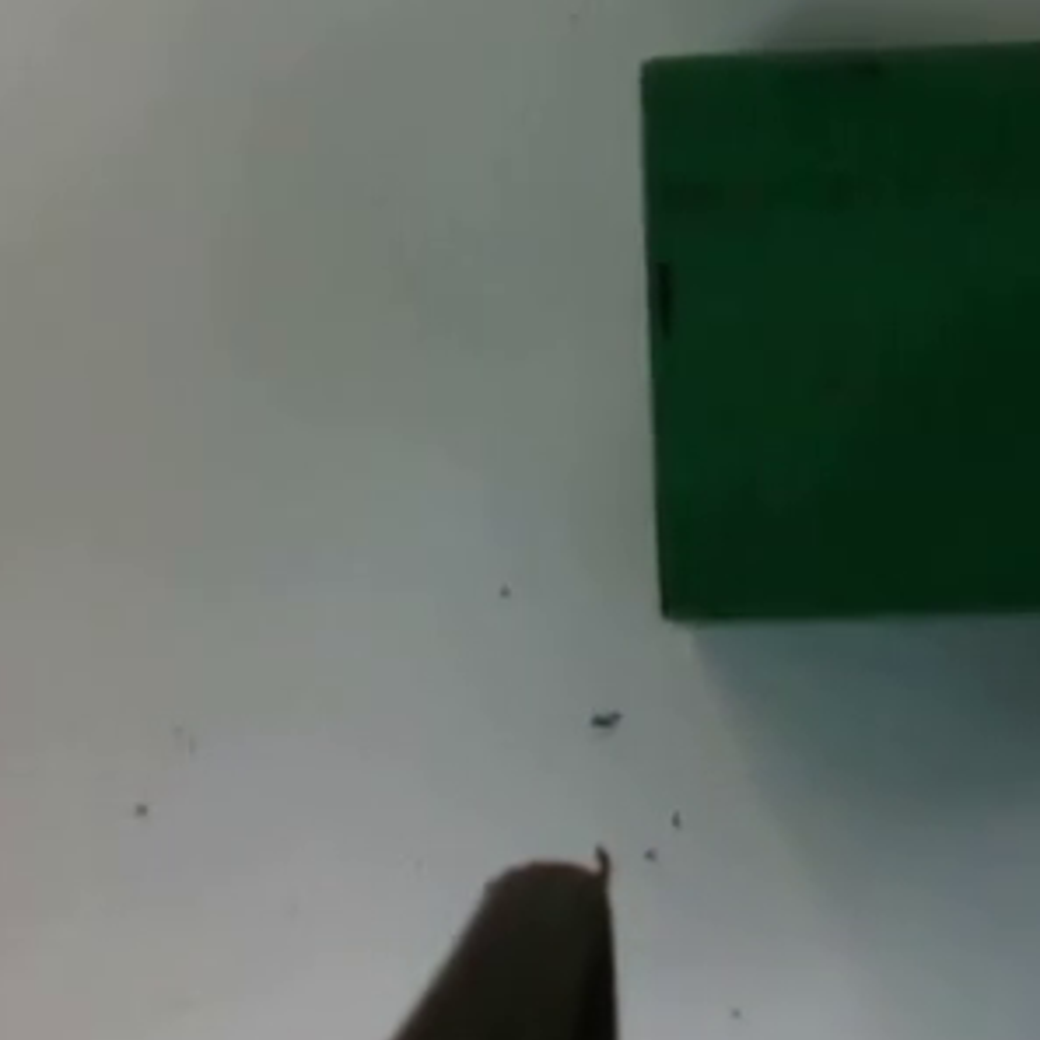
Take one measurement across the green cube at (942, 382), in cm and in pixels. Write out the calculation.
Real size ≈ 4.8 cm
Edge pixels: (928, 50), (953, 610)
Size in pixels = √((953 − 928)² + (610 − 50)²) = 561 px
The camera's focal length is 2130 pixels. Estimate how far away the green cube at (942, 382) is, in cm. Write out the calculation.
Depth = focal length × real size / size in pixels = 2130 × 4.8 / 561 = 18.2 cm
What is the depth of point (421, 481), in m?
0.228
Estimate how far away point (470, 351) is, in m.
0.229
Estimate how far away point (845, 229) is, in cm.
18.3
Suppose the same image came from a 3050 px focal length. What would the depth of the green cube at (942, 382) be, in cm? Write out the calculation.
Depth = focal length × real size / size in pixels = 3050 × 4.8 / 561 = 26.1 cm
